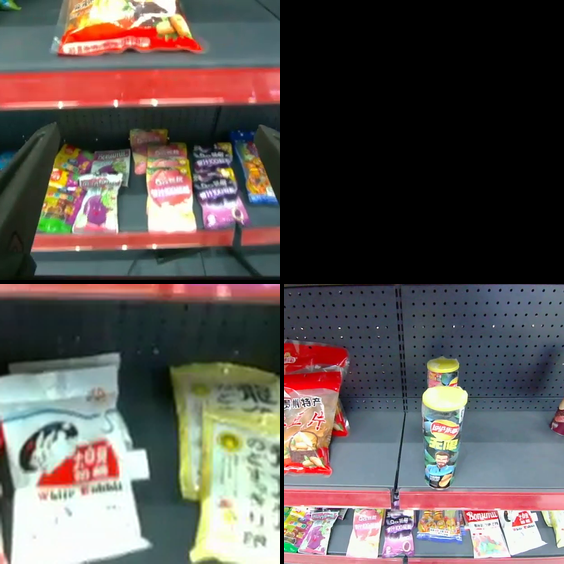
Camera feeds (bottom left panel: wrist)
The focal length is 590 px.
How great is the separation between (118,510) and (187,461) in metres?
0.109

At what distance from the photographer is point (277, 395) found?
0.759 metres

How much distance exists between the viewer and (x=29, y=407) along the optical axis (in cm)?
65.2

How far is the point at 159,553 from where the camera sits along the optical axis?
2.039 feet

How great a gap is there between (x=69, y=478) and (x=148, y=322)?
0.225m

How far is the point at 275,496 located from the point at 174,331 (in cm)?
22.5

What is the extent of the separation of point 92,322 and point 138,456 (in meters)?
0.178

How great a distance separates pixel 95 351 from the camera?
0.748 meters

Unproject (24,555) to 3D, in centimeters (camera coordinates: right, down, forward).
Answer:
(-11.7, 13.2, 58.9)

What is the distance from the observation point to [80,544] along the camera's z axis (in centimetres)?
60.0

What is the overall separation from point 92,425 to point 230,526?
17.3 centimetres

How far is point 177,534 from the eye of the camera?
2.091 feet

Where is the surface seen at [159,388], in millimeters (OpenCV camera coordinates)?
(21, -46, 758)

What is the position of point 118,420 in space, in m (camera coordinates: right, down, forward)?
(-0.027, -0.004, 0.663)

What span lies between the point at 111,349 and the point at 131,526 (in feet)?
0.786

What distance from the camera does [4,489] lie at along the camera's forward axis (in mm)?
626

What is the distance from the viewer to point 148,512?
649 mm

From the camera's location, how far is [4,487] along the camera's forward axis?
62.6cm
